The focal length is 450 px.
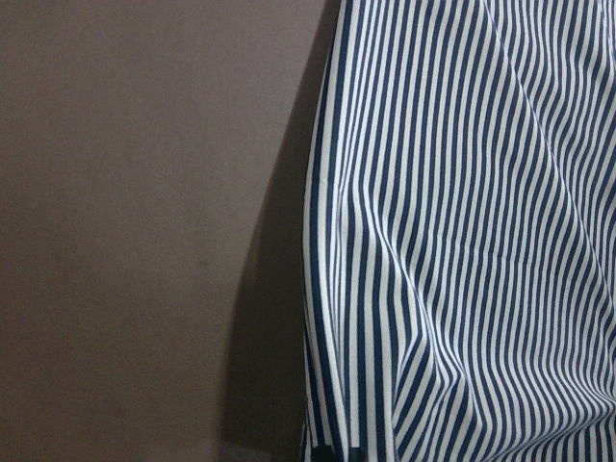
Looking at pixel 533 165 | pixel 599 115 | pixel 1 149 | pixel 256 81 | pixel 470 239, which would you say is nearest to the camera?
pixel 1 149

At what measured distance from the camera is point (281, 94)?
0.611ft

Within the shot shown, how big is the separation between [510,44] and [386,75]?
0.291ft

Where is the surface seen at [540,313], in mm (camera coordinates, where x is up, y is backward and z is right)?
(-43, -241, 125)

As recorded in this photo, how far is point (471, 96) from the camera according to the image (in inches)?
9.06

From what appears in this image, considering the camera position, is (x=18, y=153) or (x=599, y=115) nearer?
(x=18, y=153)

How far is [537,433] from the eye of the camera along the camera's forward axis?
0.710 ft

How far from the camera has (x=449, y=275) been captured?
0.210 metres

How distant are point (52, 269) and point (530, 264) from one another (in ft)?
0.735

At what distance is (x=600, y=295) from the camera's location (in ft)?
0.850

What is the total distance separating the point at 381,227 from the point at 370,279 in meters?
0.025

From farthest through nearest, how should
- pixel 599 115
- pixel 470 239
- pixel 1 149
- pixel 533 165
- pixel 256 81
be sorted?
pixel 599 115 → pixel 533 165 → pixel 470 239 → pixel 256 81 → pixel 1 149

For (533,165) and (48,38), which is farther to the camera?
(533,165)

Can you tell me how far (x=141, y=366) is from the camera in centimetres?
15.4

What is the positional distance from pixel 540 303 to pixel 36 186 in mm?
241

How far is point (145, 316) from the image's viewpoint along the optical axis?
15.6 cm

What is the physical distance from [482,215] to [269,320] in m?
0.124

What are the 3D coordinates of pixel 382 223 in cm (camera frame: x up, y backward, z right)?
(0.4, -19.0, 3.1)

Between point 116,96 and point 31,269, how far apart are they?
0.066 meters

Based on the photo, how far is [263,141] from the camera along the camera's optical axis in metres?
0.181

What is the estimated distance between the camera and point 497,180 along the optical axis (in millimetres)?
233

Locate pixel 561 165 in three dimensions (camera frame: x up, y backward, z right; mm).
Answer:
(39, -255, 144)

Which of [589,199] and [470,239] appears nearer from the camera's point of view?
[470,239]
